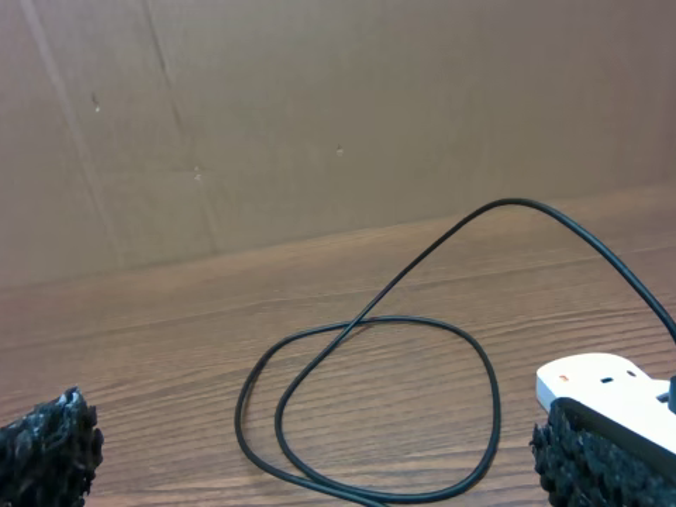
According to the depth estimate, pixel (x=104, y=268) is 65.7 centimetres from the camera.
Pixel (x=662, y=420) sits 22.9 centimetres from the camera.
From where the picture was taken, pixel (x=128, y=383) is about 41.6 centimetres away.
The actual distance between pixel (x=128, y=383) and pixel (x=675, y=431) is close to 40.6 centimetres.
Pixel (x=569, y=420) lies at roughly 8.7 centimetres from the camera.
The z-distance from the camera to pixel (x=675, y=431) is 22.3 centimetres.
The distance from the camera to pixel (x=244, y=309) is 50.1 centimetres.
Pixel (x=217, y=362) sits 42.3 centimetres from the camera.
